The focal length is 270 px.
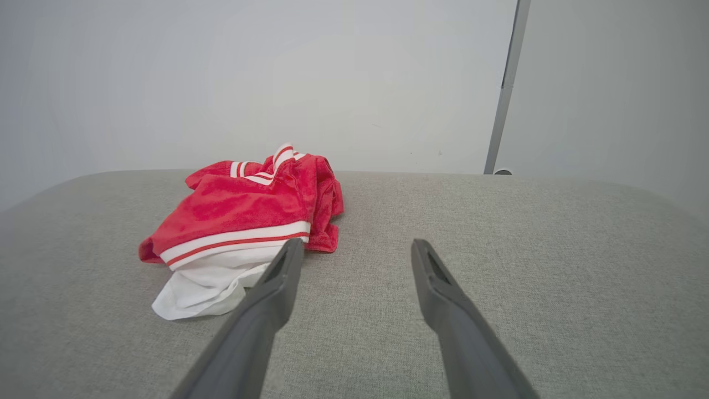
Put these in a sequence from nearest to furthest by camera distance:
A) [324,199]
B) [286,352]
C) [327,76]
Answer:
1. [286,352]
2. [324,199]
3. [327,76]

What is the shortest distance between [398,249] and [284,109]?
0.490 meters

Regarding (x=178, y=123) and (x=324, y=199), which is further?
(x=178, y=123)

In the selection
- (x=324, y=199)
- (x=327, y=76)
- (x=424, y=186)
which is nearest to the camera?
(x=324, y=199)

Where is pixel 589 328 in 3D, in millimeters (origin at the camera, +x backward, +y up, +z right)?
(-184, -92, 167)

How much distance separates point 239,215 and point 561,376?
0.252 meters

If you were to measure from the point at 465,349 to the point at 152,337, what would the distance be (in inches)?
9.15

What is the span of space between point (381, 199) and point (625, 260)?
245 millimetres

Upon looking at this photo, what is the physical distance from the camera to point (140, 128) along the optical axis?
0.713 metres

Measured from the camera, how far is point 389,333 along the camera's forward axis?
0.190m

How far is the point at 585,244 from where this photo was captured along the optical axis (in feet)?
0.845

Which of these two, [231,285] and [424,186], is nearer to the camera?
[231,285]

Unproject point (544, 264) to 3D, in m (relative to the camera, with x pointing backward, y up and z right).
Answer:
(-0.238, -0.059, 0.171)

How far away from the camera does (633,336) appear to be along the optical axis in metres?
0.177

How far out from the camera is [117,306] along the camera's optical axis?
226 mm

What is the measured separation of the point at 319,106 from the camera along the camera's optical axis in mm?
616

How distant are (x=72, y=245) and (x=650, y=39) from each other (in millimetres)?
918

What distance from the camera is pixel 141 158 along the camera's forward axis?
2.477 feet

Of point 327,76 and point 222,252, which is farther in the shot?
point 327,76

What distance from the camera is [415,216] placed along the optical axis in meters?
0.307

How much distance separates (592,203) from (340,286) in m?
0.326

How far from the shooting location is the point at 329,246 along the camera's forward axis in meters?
0.258

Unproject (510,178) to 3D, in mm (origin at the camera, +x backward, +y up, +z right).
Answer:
(-394, 29, 231)
